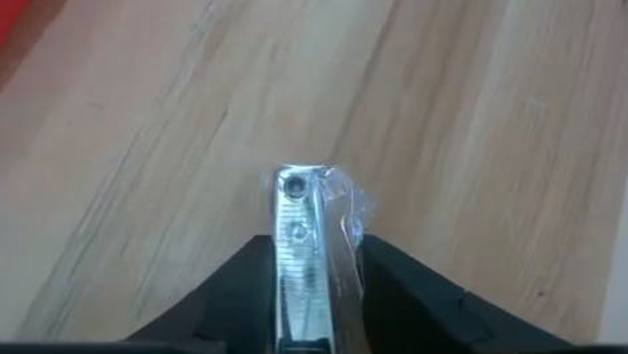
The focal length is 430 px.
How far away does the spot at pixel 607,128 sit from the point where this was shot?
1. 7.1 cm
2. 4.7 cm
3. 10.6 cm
3
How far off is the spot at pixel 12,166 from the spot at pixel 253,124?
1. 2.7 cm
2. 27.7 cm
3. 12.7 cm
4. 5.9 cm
4
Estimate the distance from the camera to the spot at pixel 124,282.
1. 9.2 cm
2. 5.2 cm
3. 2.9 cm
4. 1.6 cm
1
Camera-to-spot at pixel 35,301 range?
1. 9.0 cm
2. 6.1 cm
1
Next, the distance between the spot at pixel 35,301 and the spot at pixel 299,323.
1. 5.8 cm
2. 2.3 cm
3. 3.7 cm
1
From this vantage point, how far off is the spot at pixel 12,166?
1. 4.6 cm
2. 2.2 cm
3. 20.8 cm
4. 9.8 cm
4
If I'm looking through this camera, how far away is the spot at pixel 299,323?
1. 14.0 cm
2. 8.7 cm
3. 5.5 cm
2
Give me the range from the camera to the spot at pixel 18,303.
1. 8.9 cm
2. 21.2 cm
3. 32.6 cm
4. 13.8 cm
1
